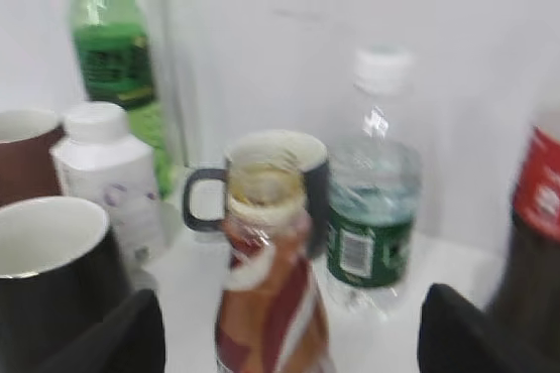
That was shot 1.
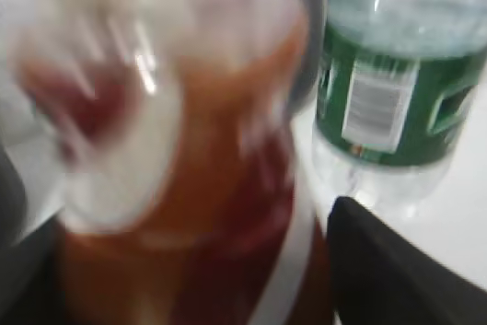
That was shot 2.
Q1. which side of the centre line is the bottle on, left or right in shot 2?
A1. Right

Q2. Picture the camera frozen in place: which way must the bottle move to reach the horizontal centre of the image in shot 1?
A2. Left

